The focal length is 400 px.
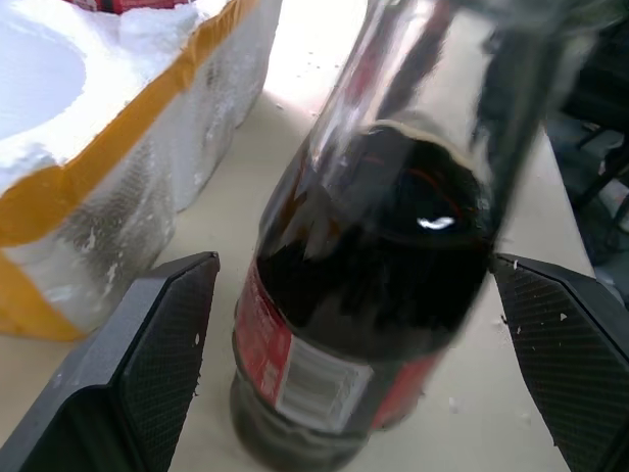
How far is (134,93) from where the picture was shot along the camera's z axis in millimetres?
130

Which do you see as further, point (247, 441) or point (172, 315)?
point (247, 441)

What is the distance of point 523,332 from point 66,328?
0.501 feet

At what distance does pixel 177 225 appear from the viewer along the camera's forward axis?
0.213 m

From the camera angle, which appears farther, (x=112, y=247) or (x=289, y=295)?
(x=112, y=247)

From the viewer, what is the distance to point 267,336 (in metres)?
0.096

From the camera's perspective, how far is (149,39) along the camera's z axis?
0.151 m

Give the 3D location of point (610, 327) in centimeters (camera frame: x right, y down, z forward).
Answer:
(4.8, 1.5, 6.4)

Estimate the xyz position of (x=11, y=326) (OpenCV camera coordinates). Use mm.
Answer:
(-112, 34, 149)

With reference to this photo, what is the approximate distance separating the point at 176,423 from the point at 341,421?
0.047 meters

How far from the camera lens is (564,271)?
0.079 meters

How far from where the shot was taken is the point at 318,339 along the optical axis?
86 millimetres

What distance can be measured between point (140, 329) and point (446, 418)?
143 mm

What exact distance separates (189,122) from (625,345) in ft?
0.566

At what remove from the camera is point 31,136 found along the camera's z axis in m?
0.106

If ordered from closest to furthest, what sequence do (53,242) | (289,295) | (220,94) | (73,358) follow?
1. (73,358)
2. (289,295)
3. (53,242)
4. (220,94)

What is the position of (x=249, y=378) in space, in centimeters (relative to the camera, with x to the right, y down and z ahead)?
(-1.8, 3.9, 11.1)

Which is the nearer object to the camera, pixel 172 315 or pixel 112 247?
pixel 172 315

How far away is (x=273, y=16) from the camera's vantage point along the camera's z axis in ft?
0.810

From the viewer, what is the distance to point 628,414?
0.060 meters

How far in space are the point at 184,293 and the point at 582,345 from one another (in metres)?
0.073

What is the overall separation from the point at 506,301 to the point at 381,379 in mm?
35

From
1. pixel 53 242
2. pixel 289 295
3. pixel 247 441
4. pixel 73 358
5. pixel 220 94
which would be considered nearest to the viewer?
pixel 73 358
